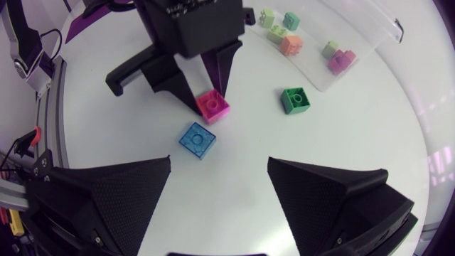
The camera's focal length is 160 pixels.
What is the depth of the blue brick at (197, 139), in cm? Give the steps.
Actual size: about 3.4 cm
Edges: (186, 131), (209, 149)
Size in the image = sqrt((209 - 186)^2 + (149 - 131)^2) = 29 px
Distance from the camera = focal length * actual size / size in the image = 160 * 3.4 / 29 = 18.8 cm
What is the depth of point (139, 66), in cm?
12.0
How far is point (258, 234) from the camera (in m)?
0.155
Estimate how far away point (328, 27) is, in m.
0.251
